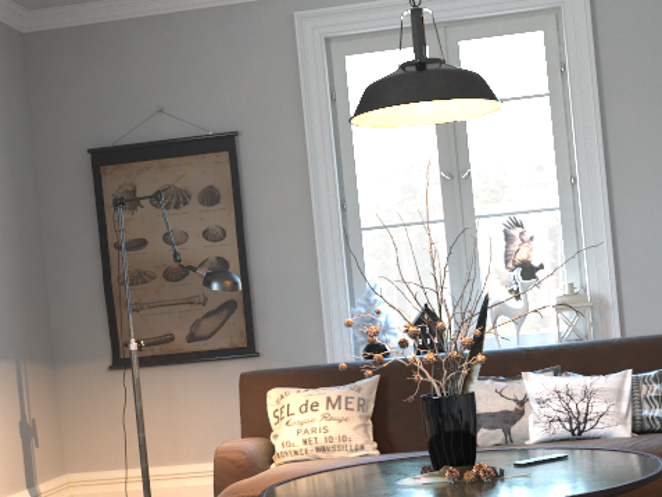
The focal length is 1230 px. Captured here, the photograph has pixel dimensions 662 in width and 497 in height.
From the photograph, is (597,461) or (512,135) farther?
(512,135)

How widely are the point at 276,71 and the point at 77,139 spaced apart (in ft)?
3.60

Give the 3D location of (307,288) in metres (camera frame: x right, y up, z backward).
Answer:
(-0.12, -0.20, -6.18)

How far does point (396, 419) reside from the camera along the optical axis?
5.43 meters

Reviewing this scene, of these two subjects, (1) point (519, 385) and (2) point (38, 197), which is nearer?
(1) point (519, 385)

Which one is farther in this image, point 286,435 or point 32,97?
point 32,97

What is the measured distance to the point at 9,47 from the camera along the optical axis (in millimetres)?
6260

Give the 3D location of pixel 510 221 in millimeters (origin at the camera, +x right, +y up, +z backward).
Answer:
(880, 131, -6076)

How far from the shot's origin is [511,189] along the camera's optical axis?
6081 millimetres

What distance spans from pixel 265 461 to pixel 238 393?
998 millimetres

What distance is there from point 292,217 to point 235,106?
2.08ft

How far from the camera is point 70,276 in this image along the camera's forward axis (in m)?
6.37

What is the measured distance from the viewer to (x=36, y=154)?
21.1 ft

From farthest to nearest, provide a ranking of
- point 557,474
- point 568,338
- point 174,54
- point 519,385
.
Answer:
point 174,54 > point 568,338 > point 519,385 > point 557,474

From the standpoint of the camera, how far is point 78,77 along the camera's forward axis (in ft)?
21.0

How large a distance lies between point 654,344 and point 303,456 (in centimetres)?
160

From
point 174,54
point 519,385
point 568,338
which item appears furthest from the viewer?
point 174,54

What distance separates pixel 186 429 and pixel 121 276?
847 millimetres

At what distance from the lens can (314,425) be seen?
527 cm

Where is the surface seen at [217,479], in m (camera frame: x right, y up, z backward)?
(-0.47, -0.95, -5.02)

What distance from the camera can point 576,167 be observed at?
235 inches

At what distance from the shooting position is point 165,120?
632cm

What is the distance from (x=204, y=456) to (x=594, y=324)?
2060mm
